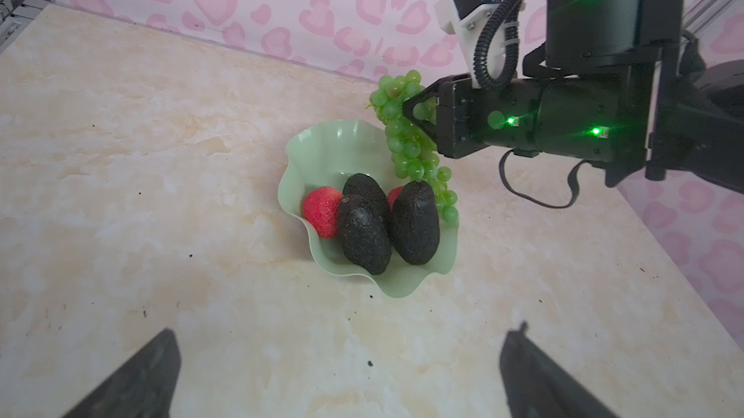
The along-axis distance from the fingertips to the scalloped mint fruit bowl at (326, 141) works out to 34 cm.
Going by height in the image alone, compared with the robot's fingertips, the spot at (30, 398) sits lower.
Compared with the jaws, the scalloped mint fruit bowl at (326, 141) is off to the left.
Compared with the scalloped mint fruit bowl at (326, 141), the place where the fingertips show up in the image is lower.
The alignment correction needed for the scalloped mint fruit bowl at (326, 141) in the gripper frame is 1 cm to the left and 9 cm down.
